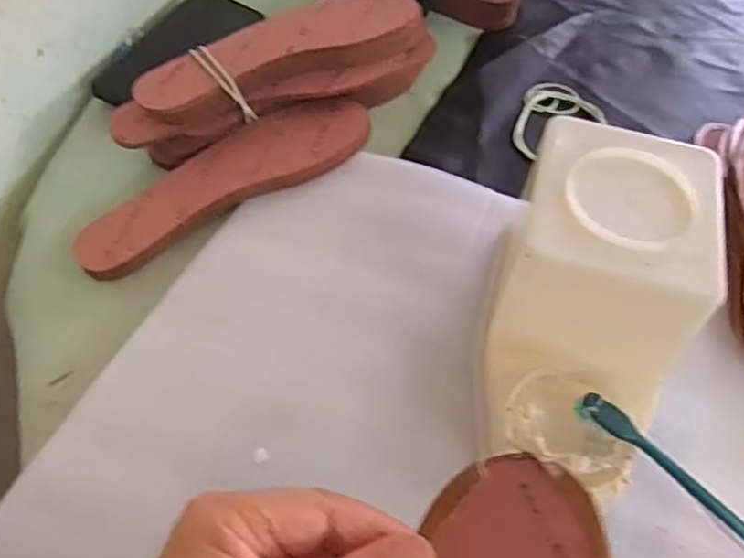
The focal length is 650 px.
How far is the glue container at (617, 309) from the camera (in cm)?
36.2
